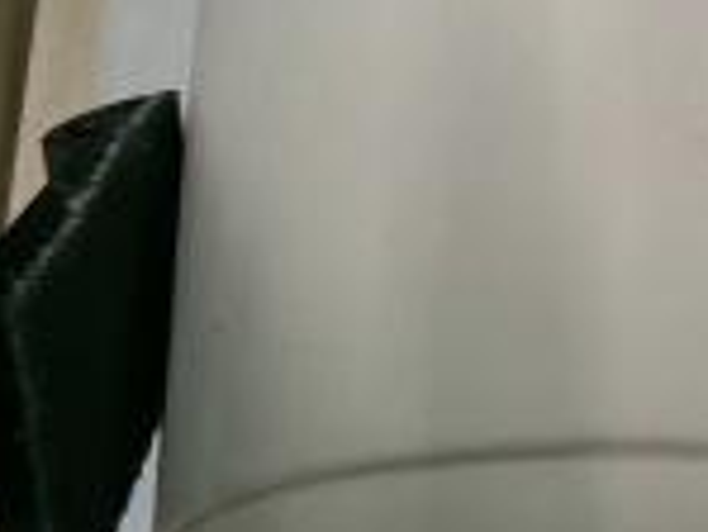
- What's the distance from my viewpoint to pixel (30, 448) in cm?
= 7.0
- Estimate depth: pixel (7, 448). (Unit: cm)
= 7.0
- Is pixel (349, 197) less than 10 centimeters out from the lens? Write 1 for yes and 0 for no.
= 1
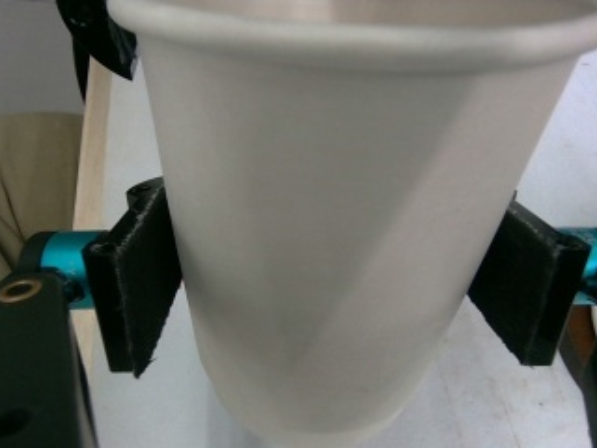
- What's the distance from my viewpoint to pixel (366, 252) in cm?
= 6.1
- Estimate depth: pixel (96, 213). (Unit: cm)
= 18.7
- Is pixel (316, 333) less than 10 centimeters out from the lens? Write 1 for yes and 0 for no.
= 1
